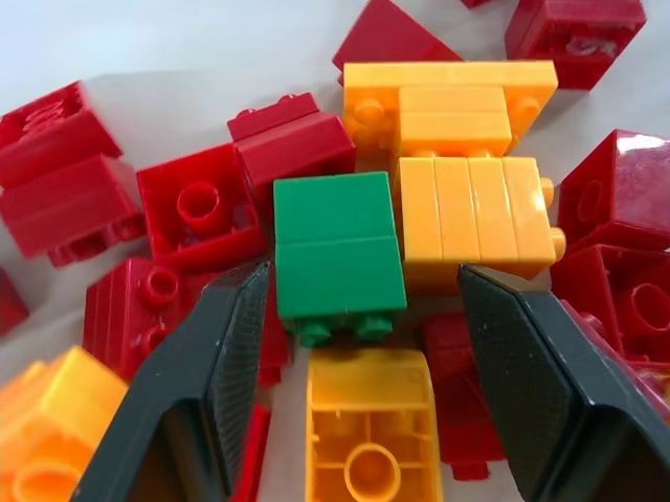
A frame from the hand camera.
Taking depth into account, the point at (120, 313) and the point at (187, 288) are 0.018 m apart.
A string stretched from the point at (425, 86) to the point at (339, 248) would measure 0.056 m.
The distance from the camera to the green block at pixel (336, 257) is 0.100 m.
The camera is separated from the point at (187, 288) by 0.117 m.
